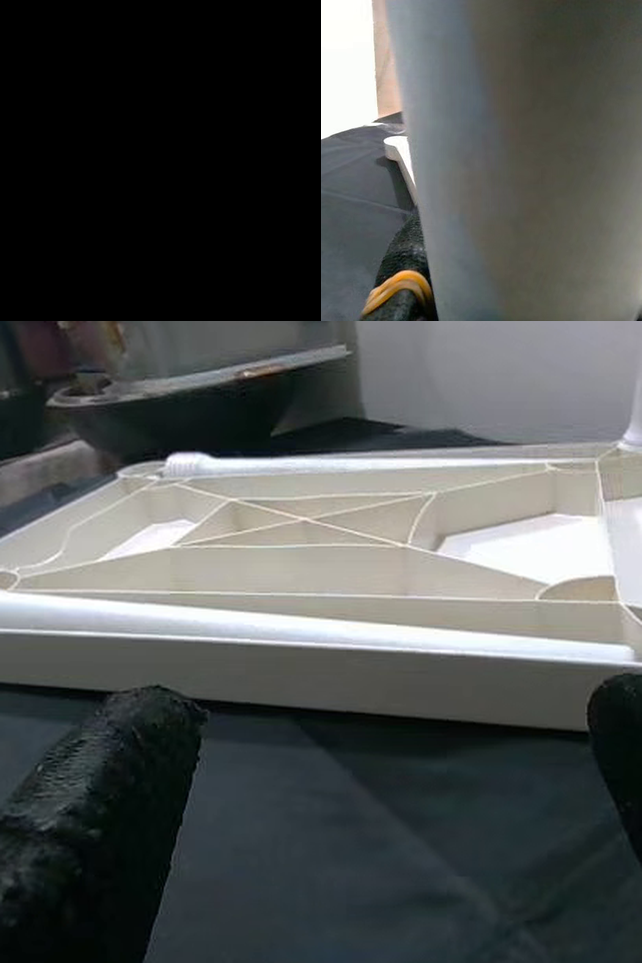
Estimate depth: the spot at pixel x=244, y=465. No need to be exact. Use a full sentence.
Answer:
The spot at pixel x=244, y=465 is at a depth of 0.56 m.
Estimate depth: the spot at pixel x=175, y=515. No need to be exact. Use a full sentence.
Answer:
The spot at pixel x=175, y=515 is at a depth of 0.53 m.
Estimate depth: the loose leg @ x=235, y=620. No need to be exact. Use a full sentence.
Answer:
The loose leg @ x=235, y=620 is at a depth of 0.27 m.
